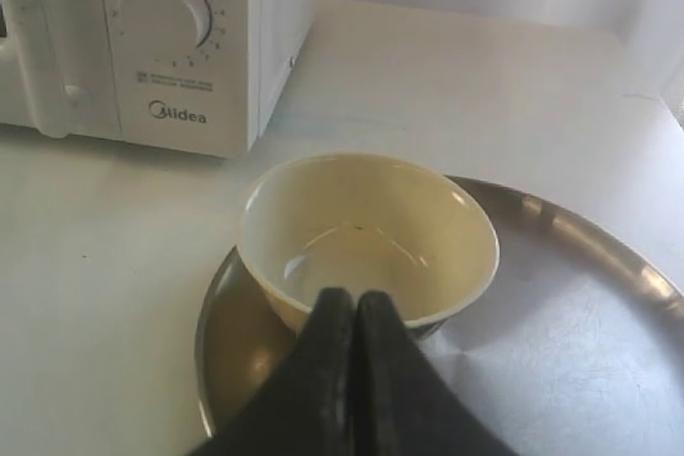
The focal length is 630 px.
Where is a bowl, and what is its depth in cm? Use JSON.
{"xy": [359, 222], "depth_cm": 35.9}
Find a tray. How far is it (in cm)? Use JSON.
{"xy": [583, 359], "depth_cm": 30.9}
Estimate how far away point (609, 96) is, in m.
0.573
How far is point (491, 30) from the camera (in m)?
0.687
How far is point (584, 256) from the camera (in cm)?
36.5
